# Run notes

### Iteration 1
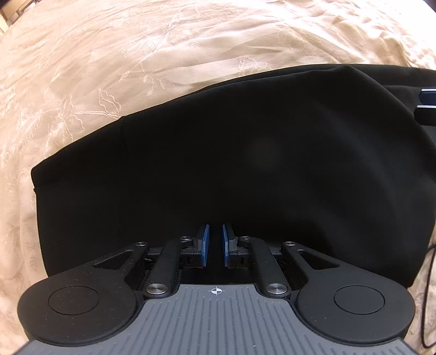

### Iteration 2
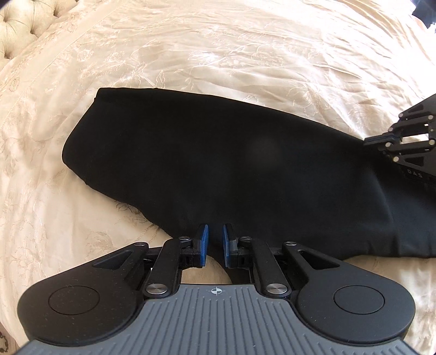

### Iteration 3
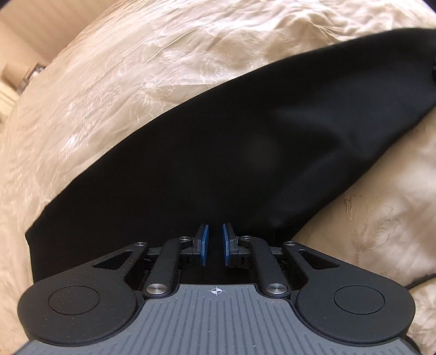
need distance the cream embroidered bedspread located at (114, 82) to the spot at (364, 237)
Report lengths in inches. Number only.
16.0
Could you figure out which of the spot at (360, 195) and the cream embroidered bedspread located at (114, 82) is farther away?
cream embroidered bedspread located at (114, 82)
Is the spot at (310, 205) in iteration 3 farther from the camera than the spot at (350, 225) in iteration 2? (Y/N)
N
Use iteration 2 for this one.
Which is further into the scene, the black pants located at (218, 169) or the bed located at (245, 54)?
bed
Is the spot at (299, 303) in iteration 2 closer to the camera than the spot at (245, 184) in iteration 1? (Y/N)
Y
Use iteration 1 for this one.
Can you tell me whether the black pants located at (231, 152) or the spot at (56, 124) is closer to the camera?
black pants located at (231, 152)
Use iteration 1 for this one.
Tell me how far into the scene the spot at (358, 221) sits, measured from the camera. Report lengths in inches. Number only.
4.9
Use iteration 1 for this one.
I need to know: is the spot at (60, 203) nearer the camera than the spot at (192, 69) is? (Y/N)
Y
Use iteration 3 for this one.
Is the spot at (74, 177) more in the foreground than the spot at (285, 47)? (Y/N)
N
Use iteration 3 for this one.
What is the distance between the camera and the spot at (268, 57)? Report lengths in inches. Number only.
7.9
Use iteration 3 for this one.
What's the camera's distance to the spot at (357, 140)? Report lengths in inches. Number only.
5.2
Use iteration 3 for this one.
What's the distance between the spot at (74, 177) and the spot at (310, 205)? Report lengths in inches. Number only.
11.7
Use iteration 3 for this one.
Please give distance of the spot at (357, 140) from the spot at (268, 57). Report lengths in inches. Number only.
5.6
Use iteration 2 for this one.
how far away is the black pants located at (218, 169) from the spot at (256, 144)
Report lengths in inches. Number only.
2.0
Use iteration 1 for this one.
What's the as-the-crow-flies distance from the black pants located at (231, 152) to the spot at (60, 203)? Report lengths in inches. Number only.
6.3
